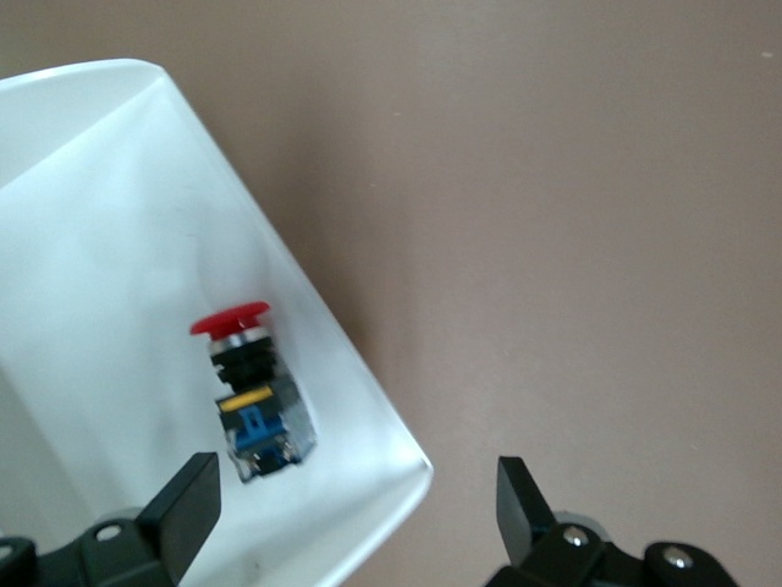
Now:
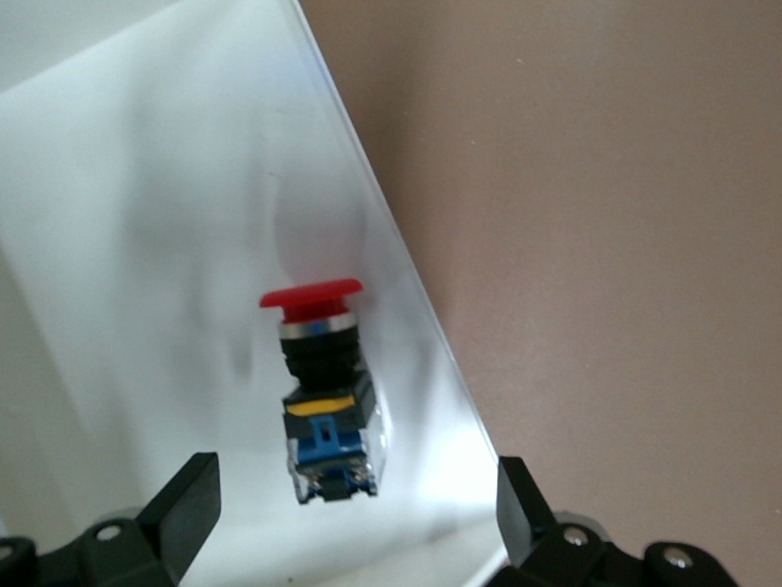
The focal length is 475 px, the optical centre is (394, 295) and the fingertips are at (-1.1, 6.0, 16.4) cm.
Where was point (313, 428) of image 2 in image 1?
[243, 419]
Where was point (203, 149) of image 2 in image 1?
[129, 227]
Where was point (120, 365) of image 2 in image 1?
[88, 409]
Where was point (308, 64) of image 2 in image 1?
[206, 150]
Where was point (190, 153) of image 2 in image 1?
[120, 231]
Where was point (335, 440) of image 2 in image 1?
[262, 426]
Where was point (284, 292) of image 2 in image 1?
[207, 320]
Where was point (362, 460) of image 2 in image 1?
[285, 437]
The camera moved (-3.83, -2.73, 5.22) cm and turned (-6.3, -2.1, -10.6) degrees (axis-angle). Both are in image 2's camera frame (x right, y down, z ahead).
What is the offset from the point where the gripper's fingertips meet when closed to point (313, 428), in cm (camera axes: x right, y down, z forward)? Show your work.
Same point in image 1: (243, 419)
Lens distortion: small
With the camera's turn undone = (243, 419) rotated by (6.3, 2.1, 10.6) degrees = (250, 337)
Shift in y = 337 - 428 = -91 px
Pixels from centre = 337 - 295 = 42 px
Depth = (focal length · move down - pixels from centre · move ahead) / shift = (475 · (-2.73) - 42 · 5.22) / (-91) = (-1296.75 - 219.24) / (-91) = -1515.99 / (-91) = 16.7 cm
Right of the camera = (x - centre x) · depth / focal length = (313 - 394) · 16.7 / 475 = -2.8 cm
Down from the camera = (y - centre y) · depth / focal length = (428 - 295) · 16.7 / 475 = 4.7 cm
From the fingertips = (right, down, depth) - fingertips = (-2.8, 4.7, 16.7) - (-1.1, 6.0, 16.4) = (-1.7, -1.3, 0.3) cm
Would the fingertips close on that exact spot? maybe
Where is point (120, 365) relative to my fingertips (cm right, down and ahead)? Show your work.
Same point in image 1: (88, 409)
Lens distortion: small
With the camera's turn undone = (88, 409) rotated by (6.3, 2.1, 10.6) degrees = (106, 299)
Shift in y = 299 - 365 = -66 px
Pixels from centre = 299 - 295 = 4 px
Depth = (focal length · move down - pixels from centre · move ahead) / shift = (475 · (-2.73) - 4 · 5.22) / (-66) = (-1296.75 - 20.88) / (-66) = -1317.63 / (-66) = 20.0 cm
Right of the camera ≈ -11.7 cm
Down from the camera ≈ 3.0 cm
From the fingertips = (right, down, depth) - fingertips = (-11.7, 3.0, 20.0) - (-1.1, 6.0, 16.4) = (-10.6, -3.0, 3.6) cm
Would the fingertips close on that exact spot? no
